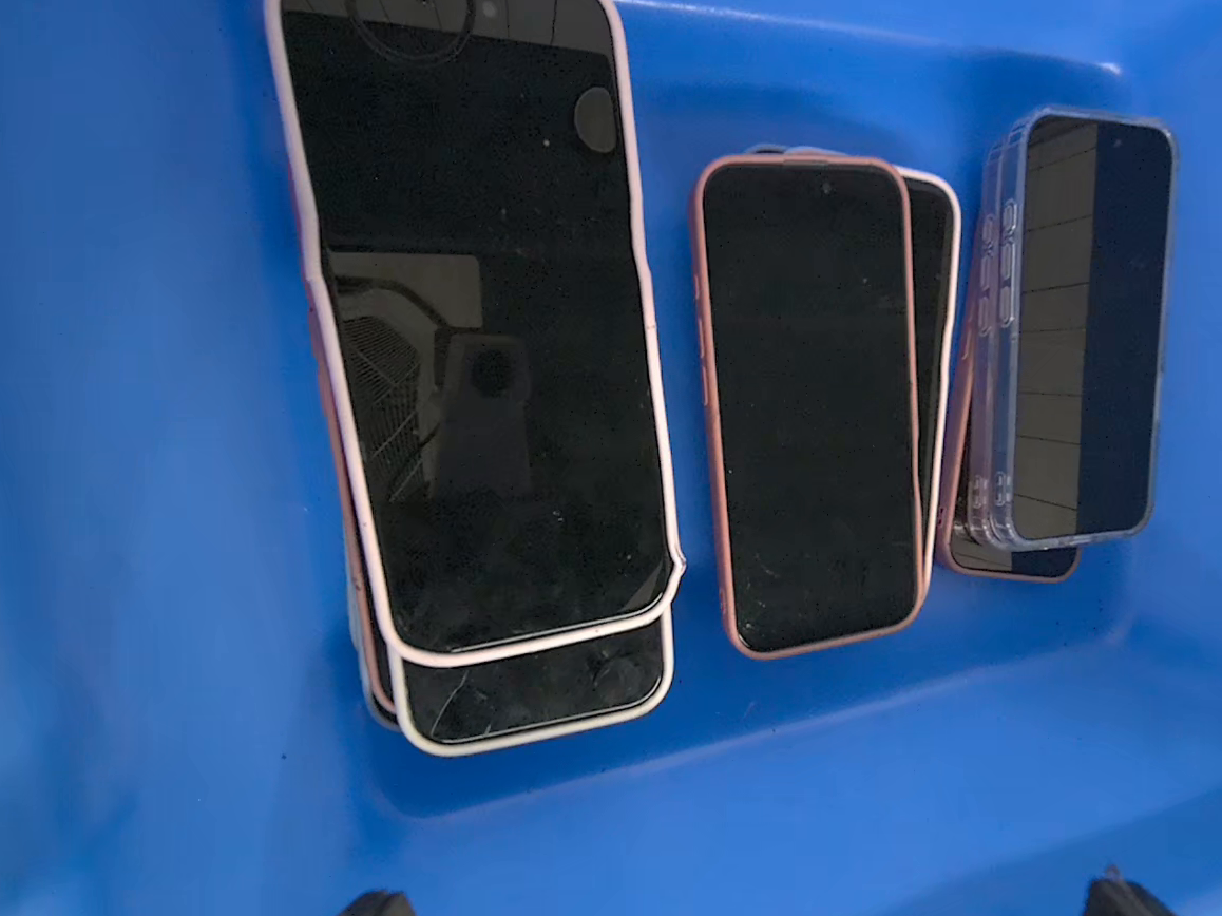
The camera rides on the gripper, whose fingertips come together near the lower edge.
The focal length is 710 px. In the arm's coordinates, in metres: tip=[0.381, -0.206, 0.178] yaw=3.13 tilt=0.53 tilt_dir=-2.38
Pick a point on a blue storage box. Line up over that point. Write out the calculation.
Blue storage box: at (745, 902)
Going straight down, the gripper lands at: (562, 663)
Error right in the image ≈ 0.048 m
Error up in the image ≈ -0.069 m
Image right, in the arm's axes = (cos(yaw), sin(yaw)) = (cos(3.13), sin(3.13)) = (-1.000, 0.012)
Image up, in the arm's axes = (-sin(yaw), cos(yaw)) = (-0.012, -1.000)
Move = error right · image right + error up · image up = 0.048 · (-1.000, 0.012) + (-0.069) · (-0.012, -1.000) = (-0.047, 0.070) m
Goal = tip + move = (0.381, -0.206) + (-0.047, 0.070) = (0.334, -0.136) m
Distance to move = √((-0.047)² + 0.070²) = 0.084 m
Lined up before the move (within 0.02 m)? 0.084 ≥ 0.02, so no
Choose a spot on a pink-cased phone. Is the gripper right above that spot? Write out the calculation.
Pink-cased phone: at (739, 159)
Going straight down, the gripper lands at: (562, 663)
Error right in the image ≈ 0.056 m
Error up in the image ≈ 0.135 m
Image right, in the arm's axes = (cos(yaw), sin(yaw)) = (cos(3.13), sin(3.13)) = (-1.000, 0.012)
Image up, in the arm's axes = (-sin(yaw), cos(yaw)) = (-0.012, -1.000)
Move = error right · image right + error up · image up = 0.056 · (-1.000, 0.012) + 0.135 · (-0.012, -1.000) = (-0.058, -0.134) m
Goal = tip + move = (0.381, -0.206) + (-0.058, -0.134) = (0.323, -0.340) m
Distance to move = √((-0.058)² + (-0.134)²) = 0.146 m
Lined up (within 0.02 m)? 0.146 ≥ 0.02, so no
